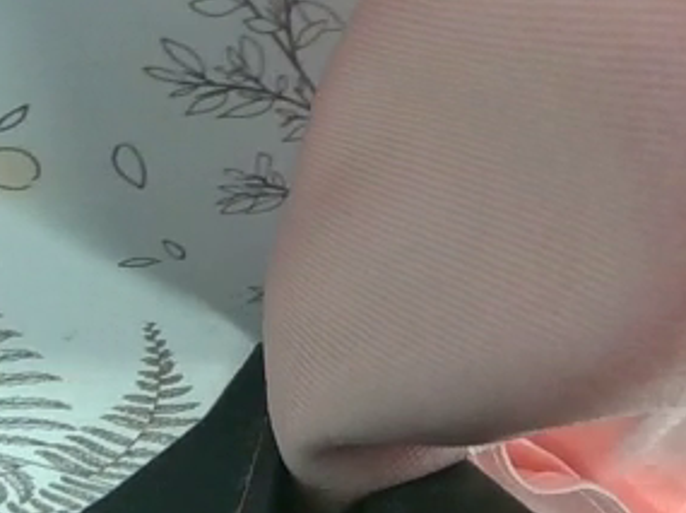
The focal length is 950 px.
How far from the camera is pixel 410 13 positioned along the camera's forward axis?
8.4cm

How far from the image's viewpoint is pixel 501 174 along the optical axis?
8.2 cm

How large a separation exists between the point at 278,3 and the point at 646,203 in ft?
0.141

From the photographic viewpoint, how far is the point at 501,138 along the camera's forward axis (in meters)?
0.081

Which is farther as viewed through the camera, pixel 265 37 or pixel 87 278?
pixel 87 278

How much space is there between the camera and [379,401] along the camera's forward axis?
91 millimetres

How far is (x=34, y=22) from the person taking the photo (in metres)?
0.095

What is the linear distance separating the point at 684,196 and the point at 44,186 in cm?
7.5

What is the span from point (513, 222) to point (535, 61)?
1.4 centimetres

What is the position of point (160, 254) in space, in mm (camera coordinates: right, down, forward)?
(-25, 0, 129)

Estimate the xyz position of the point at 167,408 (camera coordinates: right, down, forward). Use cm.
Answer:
(-3.1, 2.6, 16.5)

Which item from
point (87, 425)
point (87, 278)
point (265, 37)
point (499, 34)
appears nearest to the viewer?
point (499, 34)

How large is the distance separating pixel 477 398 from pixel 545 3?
0.114 feet

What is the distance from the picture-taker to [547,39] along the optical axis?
0.255 feet

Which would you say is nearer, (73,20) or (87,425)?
(73,20)

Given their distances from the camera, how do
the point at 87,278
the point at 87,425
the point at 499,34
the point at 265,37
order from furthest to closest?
the point at 87,425, the point at 87,278, the point at 265,37, the point at 499,34

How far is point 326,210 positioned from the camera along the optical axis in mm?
92

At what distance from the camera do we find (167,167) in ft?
0.378

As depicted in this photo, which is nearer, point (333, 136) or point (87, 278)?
point (333, 136)

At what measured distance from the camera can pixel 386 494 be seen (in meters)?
0.089

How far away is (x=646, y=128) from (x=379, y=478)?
0.041 metres

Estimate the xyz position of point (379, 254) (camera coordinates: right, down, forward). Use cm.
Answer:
(0.3, 0.0, 8.8)

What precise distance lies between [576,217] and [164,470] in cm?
4.6
